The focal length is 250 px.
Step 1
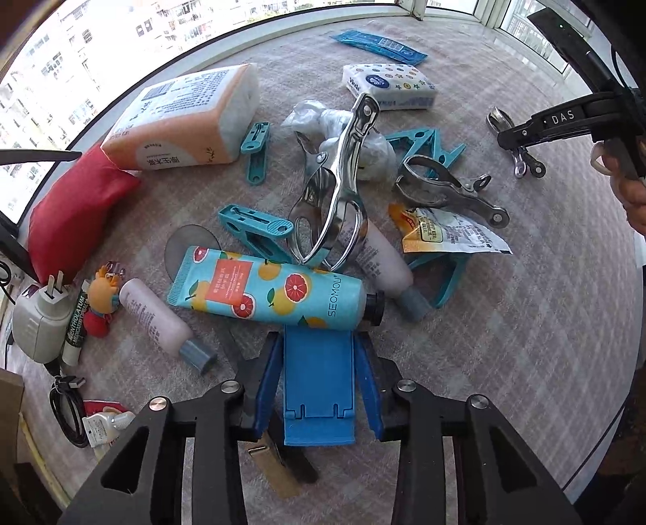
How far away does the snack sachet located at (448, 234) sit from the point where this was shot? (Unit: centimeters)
10.9
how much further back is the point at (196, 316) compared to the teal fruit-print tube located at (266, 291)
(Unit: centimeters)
2.0
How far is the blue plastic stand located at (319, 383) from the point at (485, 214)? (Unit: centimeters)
14.7
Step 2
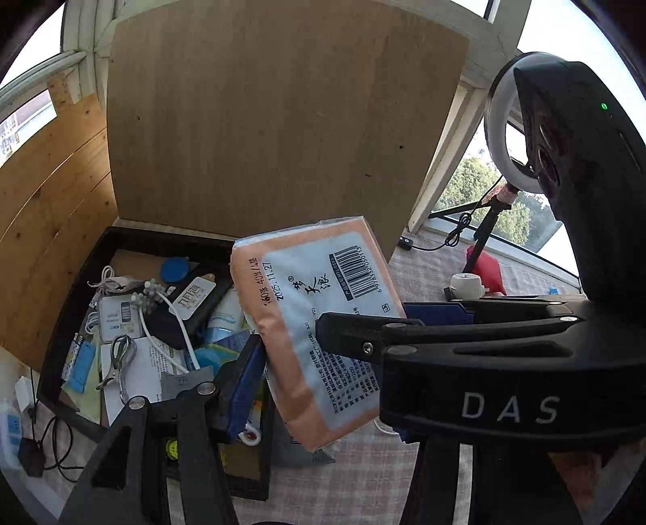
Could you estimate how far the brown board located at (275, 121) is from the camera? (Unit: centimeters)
28.1
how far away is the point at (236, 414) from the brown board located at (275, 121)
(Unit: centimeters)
32.9
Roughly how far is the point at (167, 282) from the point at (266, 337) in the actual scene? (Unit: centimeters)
29.2
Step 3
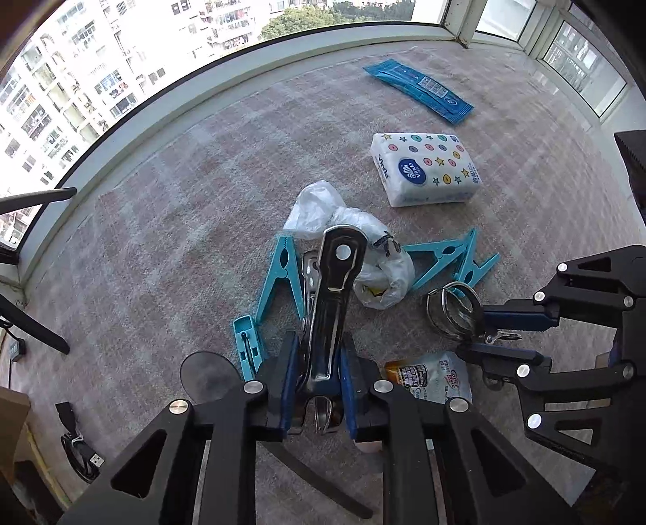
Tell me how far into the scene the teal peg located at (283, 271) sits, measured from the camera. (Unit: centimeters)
14.1
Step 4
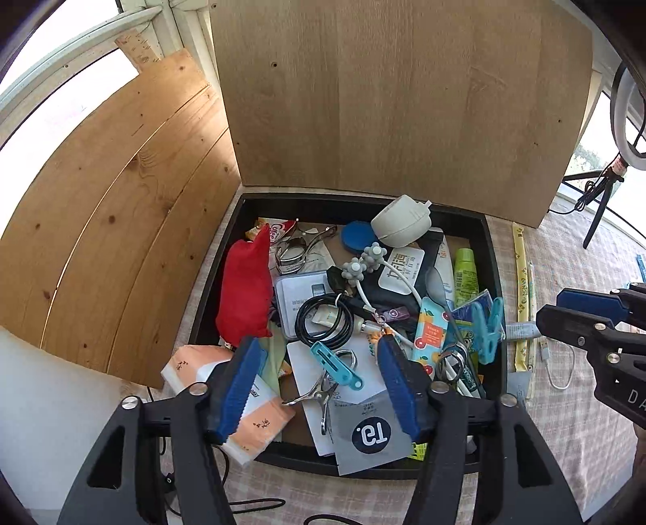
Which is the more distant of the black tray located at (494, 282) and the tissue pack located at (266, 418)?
black tray
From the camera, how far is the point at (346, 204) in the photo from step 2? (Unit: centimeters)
35.9
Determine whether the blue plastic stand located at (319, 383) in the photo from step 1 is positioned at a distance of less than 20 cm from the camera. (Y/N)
Y
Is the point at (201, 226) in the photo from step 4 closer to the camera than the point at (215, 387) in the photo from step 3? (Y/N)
N
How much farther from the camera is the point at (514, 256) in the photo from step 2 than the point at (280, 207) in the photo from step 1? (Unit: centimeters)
38.3
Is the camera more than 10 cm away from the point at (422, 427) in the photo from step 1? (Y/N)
N
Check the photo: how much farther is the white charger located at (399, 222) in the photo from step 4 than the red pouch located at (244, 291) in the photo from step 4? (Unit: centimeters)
3.5
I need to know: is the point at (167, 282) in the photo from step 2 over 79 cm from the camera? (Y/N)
N
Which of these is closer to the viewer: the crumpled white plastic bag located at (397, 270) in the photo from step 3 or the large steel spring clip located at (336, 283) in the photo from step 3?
large steel spring clip
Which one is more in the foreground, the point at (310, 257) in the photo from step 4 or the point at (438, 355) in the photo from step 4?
point at (438, 355) in the photo from step 4
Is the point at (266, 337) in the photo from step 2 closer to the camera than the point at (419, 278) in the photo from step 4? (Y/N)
Y
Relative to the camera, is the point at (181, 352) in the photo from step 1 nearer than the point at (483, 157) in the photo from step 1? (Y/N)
Y
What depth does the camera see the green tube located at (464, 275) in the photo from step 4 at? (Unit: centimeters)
27.4
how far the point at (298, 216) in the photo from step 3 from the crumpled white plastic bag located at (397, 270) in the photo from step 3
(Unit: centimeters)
6.4
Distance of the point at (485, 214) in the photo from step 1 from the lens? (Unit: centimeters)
13.7
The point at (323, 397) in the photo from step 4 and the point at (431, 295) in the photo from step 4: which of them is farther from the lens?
point at (431, 295) in the photo from step 4
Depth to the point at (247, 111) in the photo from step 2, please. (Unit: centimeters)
27.0
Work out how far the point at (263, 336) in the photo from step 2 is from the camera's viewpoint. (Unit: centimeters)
10.6
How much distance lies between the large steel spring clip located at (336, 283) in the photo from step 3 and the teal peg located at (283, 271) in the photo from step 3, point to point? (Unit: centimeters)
4.6
